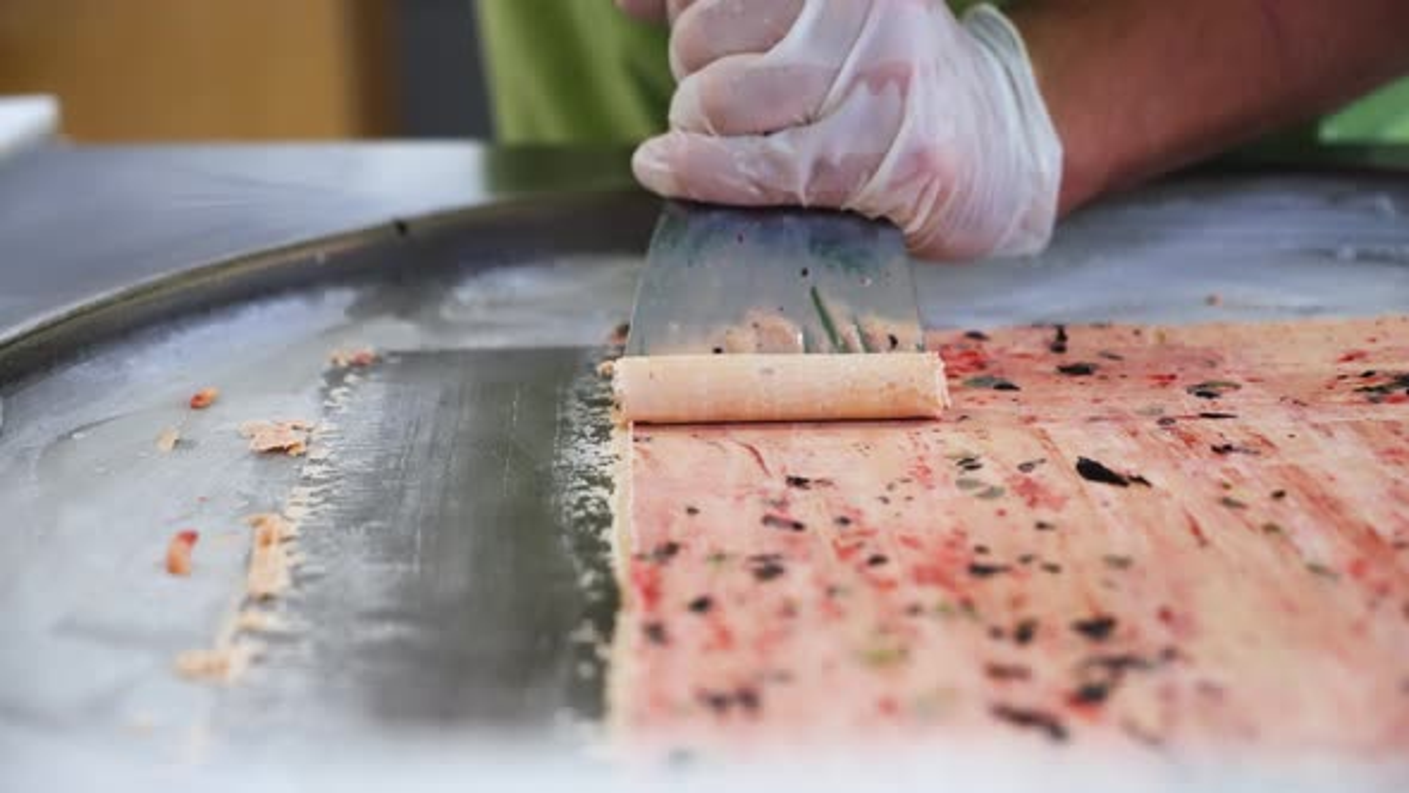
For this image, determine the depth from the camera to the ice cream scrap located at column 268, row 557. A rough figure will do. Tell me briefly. 65 centimetres or so.
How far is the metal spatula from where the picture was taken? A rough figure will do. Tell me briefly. Depth: 77 centimetres.
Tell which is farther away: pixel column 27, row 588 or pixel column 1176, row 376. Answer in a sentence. It would be pixel column 1176, row 376.
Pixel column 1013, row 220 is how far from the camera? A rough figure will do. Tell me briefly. Around 87 centimetres.
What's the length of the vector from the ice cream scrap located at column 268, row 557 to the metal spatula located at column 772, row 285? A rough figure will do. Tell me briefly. Roughly 21 centimetres.
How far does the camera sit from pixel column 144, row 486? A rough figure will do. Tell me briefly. 70 centimetres or so.
